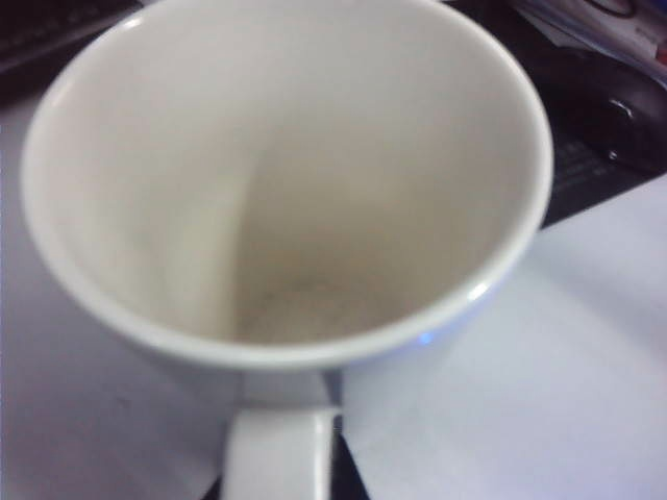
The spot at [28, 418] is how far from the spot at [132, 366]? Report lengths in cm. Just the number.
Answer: 3.6
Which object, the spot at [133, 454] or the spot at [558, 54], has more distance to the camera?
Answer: spot at [558, 54]
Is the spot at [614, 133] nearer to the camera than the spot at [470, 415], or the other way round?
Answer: spot at [470, 415]
